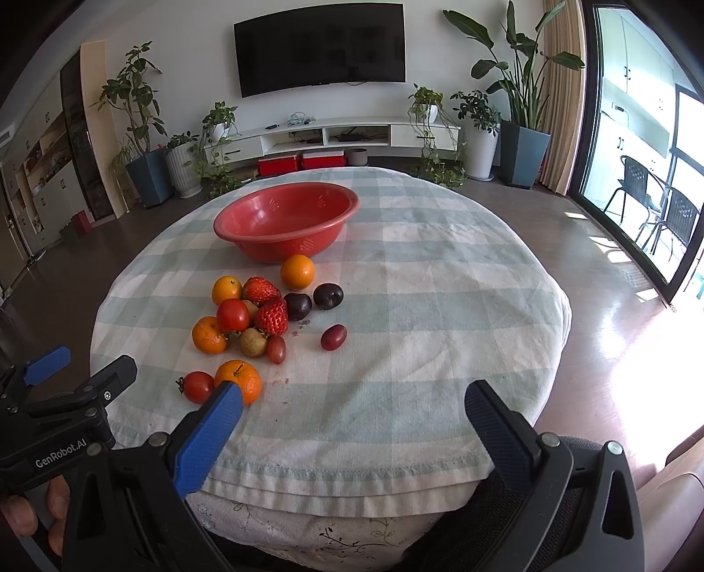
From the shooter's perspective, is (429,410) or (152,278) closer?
(429,410)

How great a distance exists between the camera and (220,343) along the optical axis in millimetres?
229

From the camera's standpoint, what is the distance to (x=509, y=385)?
200 mm

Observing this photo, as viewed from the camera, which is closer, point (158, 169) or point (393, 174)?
point (393, 174)

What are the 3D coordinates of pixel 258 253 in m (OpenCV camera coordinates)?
(-0.109, -0.061, 0.296)

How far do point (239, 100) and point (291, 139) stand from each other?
2.056 ft

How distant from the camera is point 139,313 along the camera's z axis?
28.2 cm

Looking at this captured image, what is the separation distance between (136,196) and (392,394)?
3.294m

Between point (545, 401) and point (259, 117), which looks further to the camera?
point (259, 117)

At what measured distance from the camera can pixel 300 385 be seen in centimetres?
21.6

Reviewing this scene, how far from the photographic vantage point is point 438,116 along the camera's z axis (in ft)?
5.403

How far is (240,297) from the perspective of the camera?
27.3 cm

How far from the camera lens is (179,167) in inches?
67.36

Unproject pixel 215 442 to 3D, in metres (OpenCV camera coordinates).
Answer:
(-0.048, 0.047, 0.076)

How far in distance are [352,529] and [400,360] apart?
144mm

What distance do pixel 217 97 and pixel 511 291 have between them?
2.578 m

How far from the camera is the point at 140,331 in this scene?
260mm
